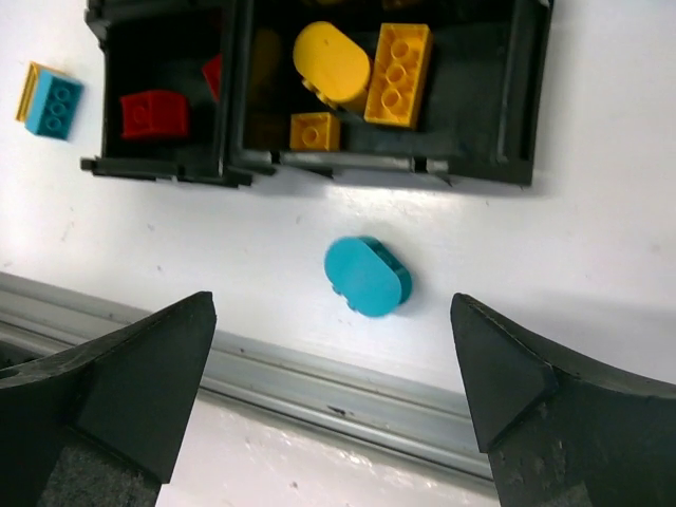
What depth does the camera see the point at (435, 488) at (m)? Reply in plain English.

I'd say 0.303 m.

What depth does the camera see the rounded cyan brick near (368, 277) at (m)? Reply in plain English.

I'd say 0.283 m.

What depth does the camera see the point at (586, 408) at (m)? Reply in plain English.

I'd say 0.065 m.

What depth does the camera see the point at (225, 373) at (m)? Reply in plain English.

I'd say 0.388 m.

What depth does the camera see the point at (226, 424) at (m)? Reply in plain English.

I'd say 0.374 m.

What depth does the camera see the point at (299, 285) at (m)? Reply in plain English.

I'd say 0.341 m.

Depth to the point at (326, 396), please. In m, please. Reply in plain English.

Maybe 0.347 m.

